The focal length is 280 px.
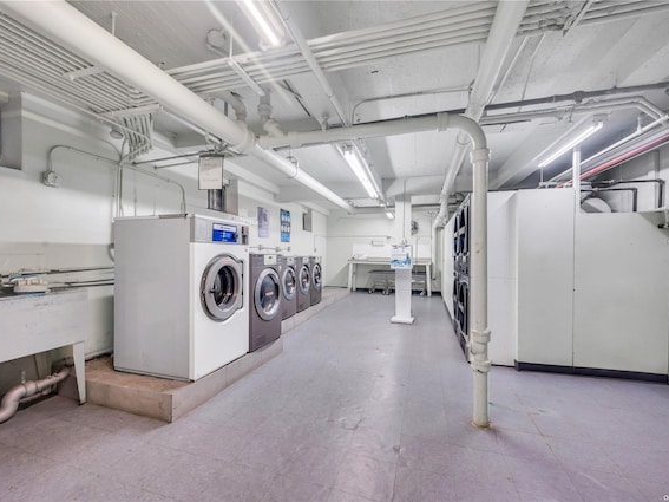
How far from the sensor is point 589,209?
3910 millimetres

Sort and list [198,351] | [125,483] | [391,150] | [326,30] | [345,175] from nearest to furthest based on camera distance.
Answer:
1. [125,483]
2. [326,30]
3. [198,351]
4. [391,150]
5. [345,175]

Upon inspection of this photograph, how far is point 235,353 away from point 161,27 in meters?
2.64

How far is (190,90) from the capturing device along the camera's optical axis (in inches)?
76.8

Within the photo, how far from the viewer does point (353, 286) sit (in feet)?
30.0

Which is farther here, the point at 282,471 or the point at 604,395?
the point at 604,395

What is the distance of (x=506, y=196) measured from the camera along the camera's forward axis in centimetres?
322

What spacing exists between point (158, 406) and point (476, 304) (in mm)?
2508

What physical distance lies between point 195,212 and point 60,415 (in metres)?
2.60

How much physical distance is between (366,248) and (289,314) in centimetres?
483

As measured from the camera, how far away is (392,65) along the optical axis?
2261 millimetres

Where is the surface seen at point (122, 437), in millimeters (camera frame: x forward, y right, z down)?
(1837, -1432, 1253)

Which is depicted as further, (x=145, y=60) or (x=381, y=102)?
(x=381, y=102)

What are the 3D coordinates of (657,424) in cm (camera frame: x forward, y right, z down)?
(210, 236, 127)

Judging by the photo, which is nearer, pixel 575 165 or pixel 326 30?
pixel 326 30

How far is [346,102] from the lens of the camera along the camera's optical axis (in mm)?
2607

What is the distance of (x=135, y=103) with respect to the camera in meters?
2.03

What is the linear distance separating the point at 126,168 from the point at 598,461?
4608 mm

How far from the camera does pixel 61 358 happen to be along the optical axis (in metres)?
2.46

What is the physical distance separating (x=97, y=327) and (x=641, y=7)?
4523mm

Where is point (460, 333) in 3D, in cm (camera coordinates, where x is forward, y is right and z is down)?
(391, 174, 114)

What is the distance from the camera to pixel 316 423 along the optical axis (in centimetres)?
205

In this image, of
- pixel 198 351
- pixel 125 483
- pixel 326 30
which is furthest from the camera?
pixel 198 351
